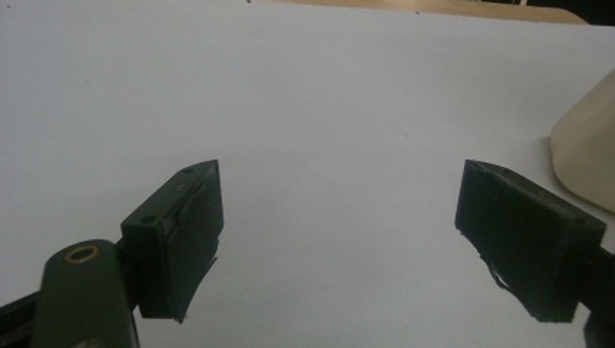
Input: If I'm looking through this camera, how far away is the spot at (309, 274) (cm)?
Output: That's 14.7 cm.
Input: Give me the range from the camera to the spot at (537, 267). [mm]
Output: The spot at (537, 267) sits about 72 mm away.
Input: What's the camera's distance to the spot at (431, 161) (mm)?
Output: The depth is 212 mm.
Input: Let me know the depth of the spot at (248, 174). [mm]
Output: 176 mm, roughly.
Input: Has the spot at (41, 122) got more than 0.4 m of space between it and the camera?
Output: no
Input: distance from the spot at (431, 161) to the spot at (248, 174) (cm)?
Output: About 12.3 cm.
